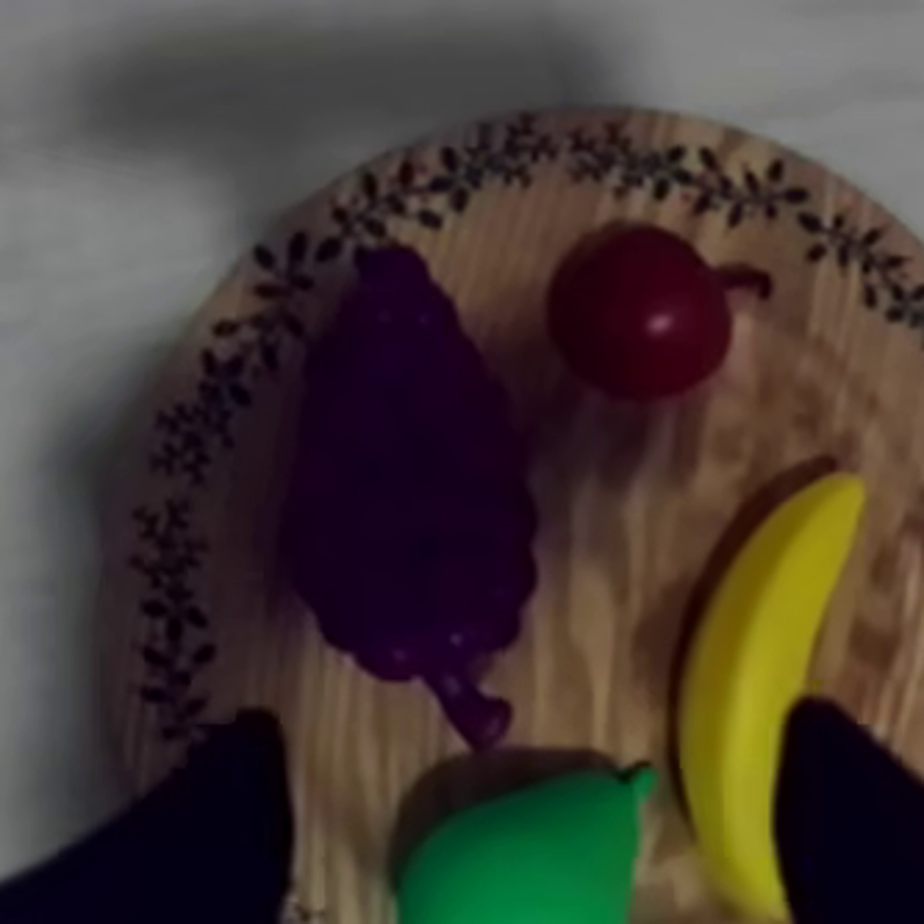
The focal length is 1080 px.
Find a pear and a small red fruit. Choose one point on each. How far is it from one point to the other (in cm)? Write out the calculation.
Pear: at (517, 900), depth ~ 26.4 cm
Small red fruit: at (636, 312), depth ~ 28.2 cm
Gap across the image ~ 15.6 cm
Depth gap = 28.2 - 26.4 = 1.8 cm
Distance = sqrt(gap across the image**2 + depth gap**2) = sqrt(15.6**2 + 1.8**2) = 15.7 cm
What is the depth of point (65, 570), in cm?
28.4
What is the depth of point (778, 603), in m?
0.303
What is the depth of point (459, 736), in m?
0.305
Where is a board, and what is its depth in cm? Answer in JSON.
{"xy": [628, 556], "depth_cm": 32.1}
